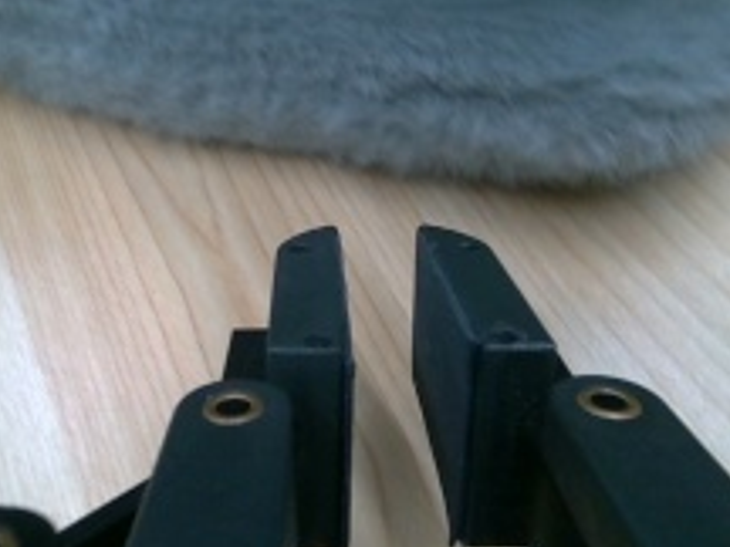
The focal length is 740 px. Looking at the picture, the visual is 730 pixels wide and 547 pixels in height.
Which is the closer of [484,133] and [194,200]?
[484,133]

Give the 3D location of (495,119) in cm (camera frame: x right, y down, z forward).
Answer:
(1.9, -2.3, 11.0)

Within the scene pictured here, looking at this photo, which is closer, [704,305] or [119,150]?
[704,305]

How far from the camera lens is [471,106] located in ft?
0.364

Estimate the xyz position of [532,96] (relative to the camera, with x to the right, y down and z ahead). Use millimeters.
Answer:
(24, -26, 109)

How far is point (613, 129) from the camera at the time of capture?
108 millimetres

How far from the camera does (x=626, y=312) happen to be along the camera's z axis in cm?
13.1

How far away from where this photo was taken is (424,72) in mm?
112

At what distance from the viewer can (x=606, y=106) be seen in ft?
0.352

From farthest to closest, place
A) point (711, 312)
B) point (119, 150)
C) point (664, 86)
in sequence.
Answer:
point (119, 150) → point (711, 312) → point (664, 86)

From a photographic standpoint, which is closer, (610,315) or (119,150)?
(610,315)

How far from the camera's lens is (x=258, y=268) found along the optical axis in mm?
138

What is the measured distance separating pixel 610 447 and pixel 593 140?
0.199 ft

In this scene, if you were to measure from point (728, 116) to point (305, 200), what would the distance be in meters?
0.074

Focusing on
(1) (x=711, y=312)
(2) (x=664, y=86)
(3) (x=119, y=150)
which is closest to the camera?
(2) (x=664, y=86)

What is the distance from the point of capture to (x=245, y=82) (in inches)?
4.84

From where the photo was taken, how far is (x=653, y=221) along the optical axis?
0.459 feet

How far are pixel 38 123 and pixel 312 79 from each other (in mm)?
76

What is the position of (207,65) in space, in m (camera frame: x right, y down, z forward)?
(-0.027, -0.036, 0.124)

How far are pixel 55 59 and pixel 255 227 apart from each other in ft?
0.167

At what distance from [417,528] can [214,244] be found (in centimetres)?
6.3

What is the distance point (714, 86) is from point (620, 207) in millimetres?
37

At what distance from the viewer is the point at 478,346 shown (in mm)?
72
